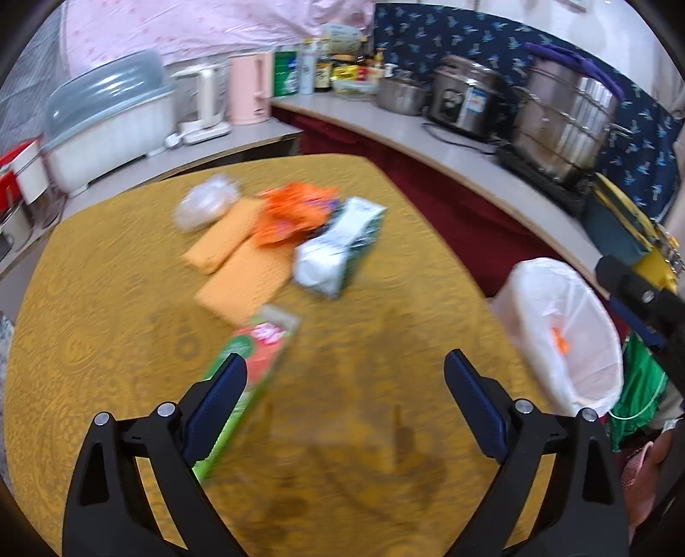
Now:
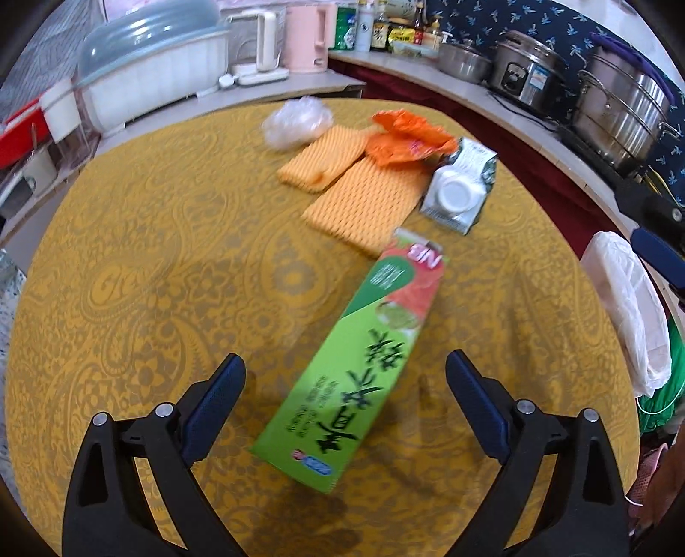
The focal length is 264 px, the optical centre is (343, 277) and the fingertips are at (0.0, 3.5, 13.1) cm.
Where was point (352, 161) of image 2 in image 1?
[239, 242]
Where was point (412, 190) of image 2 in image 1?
[285, 265]
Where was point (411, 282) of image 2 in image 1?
[251, 356]
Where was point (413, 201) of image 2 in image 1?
[285, 275]
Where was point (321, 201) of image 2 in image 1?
[211, 282]
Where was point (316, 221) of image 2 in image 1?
[206, 301]
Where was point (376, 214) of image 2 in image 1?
[249, 292]
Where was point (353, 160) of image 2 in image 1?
[240, 240]
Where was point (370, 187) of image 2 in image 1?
[248, 267]
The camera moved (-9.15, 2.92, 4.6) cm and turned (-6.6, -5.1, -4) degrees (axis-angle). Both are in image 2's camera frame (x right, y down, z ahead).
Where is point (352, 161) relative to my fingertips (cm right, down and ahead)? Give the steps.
Same point in image 1: (239, 242)
Lens distortion: too large to triangulate
Depth by eye: about 22.5 cm
Right of the camera: about 0.8 cm
Down from the camera: about -10.6 cm
From the fingertips = (right, down, depth) - fingertips = (0.8, -10.6, 22.5) - (0.0, 3.5, 13.1) = (0.8, -14.1, 9.4) cm
If I closed now, would that point be between the fingertips? no
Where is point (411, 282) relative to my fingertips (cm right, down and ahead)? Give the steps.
Same point in image 1: (251, 356)
Lens distortion: too large to triangulate
Depth by eye: about 14.2 cm
Right of the camera = (x - centre x) * depth / focal length = (411 - 343) * 14.2 / 264 = 3.7 cm
Down from the camera = (y - centre y) * depth / focal length = (282 - 277) * 14.2 / 264 = 0.3 cm
From the fingertips = (right, down, depth) - fingertips = (3.7, 0.3, 14.2) - (0.0, 3.5, 13.1) = (3.7, -3.2, 1.1) cm
If I closed now, would that point be between the fingertips? no
